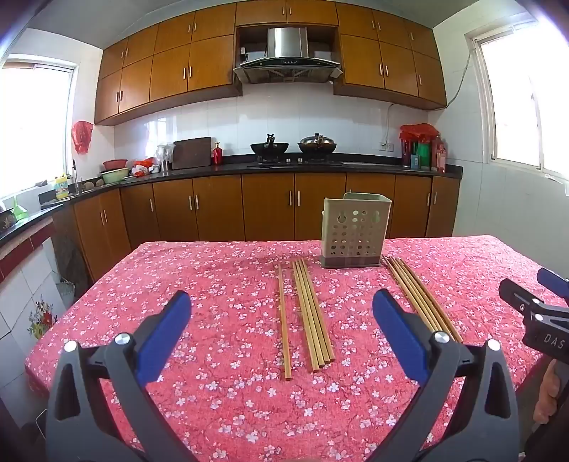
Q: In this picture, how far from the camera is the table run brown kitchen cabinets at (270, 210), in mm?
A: Roughly 1586 mm.
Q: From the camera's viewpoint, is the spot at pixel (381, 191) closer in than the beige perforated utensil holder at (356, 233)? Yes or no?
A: No.
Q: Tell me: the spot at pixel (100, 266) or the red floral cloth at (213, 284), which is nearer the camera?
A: The red floral cloth at (213, 284).
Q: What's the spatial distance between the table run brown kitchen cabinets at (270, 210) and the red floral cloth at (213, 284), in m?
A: Roughly 1.239 m.
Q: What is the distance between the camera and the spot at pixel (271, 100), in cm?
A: Roughly 181.4 cm.
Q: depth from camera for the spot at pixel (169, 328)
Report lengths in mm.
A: Roughly 82 mm.
